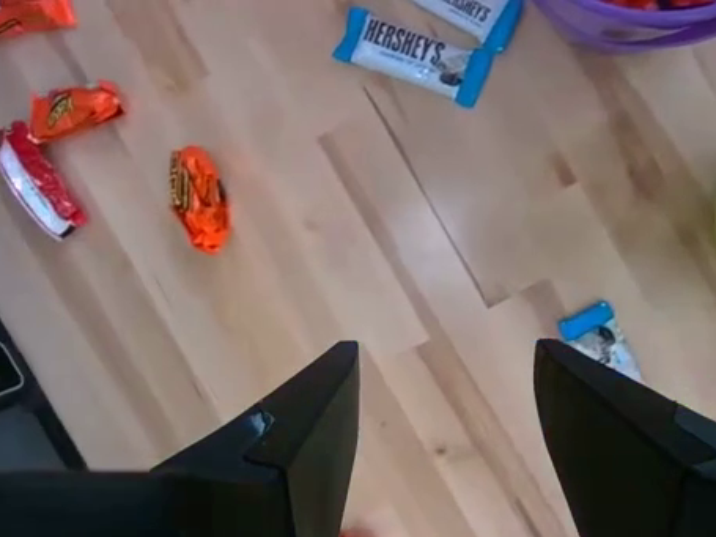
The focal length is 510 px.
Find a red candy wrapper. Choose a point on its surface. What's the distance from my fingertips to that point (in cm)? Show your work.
Where the fingertips would meet: at (460, 369), depth ≈ 10.9 cm
Red candy wrapper: at (38, 186), depth ≈ 37.4 cm
Ahead = object depth − fingertip depth = 37.4 − 10.9 = 26.5 cm
Right of the fingertips ≈ -28.5 cm
Down from the fingertips ≈ -8.9 cm
Distance = √(ahead² + right² + down²) = √(26.5² + (-28.5)² + (-8.9)²) = 39.9 cm
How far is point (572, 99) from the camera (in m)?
0.307
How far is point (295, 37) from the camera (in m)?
0.338
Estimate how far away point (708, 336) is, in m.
0.311
